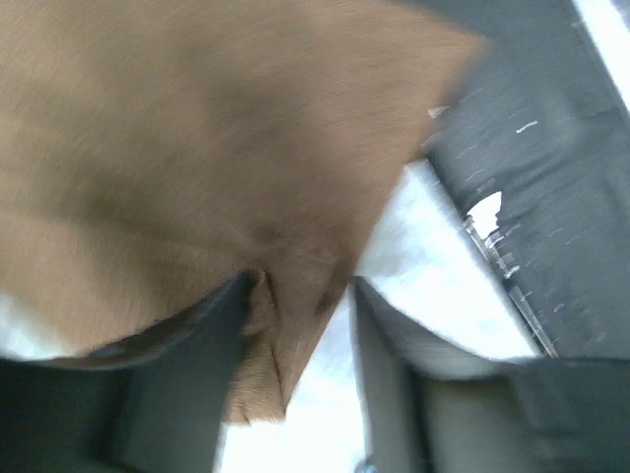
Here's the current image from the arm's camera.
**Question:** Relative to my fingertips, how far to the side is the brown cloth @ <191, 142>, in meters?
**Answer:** 0.038 m to the left

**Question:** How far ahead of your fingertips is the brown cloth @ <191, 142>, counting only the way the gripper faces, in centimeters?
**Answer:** Approx. 3.2 cm

